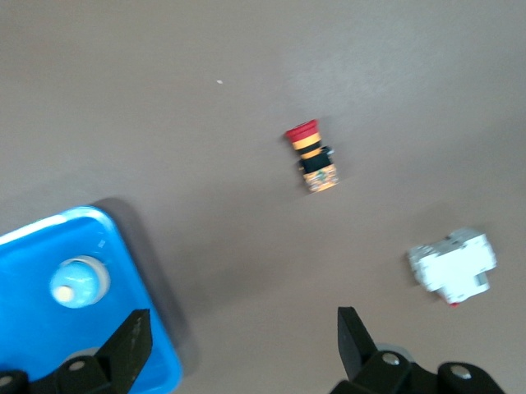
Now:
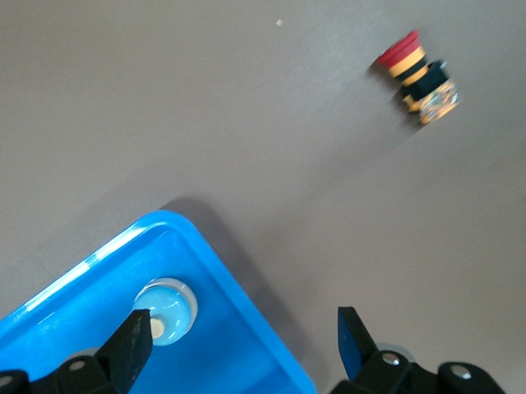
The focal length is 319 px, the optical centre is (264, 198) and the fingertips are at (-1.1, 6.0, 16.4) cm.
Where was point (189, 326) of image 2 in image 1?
[97, 298]
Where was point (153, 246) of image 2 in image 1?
[82, 230]
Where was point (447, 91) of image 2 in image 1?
[329, 172]
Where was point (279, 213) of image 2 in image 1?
[186, 229]
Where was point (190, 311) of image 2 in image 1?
[100, 287]
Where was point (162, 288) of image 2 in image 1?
[82, 265]
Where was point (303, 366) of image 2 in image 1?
[178, 352]
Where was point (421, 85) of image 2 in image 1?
[310, 163]
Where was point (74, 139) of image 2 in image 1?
[37, 131]
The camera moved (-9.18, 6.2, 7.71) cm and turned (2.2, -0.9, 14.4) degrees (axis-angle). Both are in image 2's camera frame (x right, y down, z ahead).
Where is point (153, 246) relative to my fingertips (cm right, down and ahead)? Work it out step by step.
Match in image 1: (82, 230)
Lens distortion: small
Corrected for the turn = (82, 230) rotated by (-2.2, 0.9, -14.4) degrees = (102, 286)
Disparity in x = 102 − 153 = -51 px
Pixels from centre = 102 − 264 = -162 px
Depth = (focal length × move right − pixels from centre × move ahead) / disparity = (319 × (-9.18) − (-162) × 7.71) / (-51) = (-2928.42 − (-1249.02)) / (-51) = -1679.4 / (-51) = 32.9 cm
Right of the camera = (x − centre x) × depth / focal length = (153 − 264) × 32.9 / 319 = -11.4 cm
Down from the camera = (y − centre y) × depth / focal length = (246 − 198) × 32.9 / 319 = 5.0 cm
Offset = (right, down, depth) − fingertips = (-11.4, 5.0, 32.9) − (-1.1, 6.0, 16.4) = (-10.3, -1.0, 16.5) cm
If I closed now, would that point be between the fingertips? no
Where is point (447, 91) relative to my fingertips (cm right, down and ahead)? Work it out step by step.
Match in image 1: (329, 172)
Lens distortion: small
Corrected for the turn = (329, 172) rotated by (-2.2, 0.9, -14.4) degrees = (327, 168)
Disparity in x = 327 − 447 = -120 px
Pixels from centre = 327 − 264 = 63 px
Depth = (focal length × move right − pixels from centre × move ahead) / disparity = (319 × (-9.18) − 63 × 7.71) / (-120) = (-2928.42 − 485.73) / (-120) = -3414.15 / (-120) = 28.5 cm
Right of the camera ≈ 16.5 cm
Down from the camera ≈ -9.7 cm
Offset = (right, down, depth) − fingertips = (16.5, -9.7, 28.5) − (-1.1, 6.0, 16.4) = (17.6, -15.7, 12.1) cm
If I closed now, would that point be between the fingertips? no
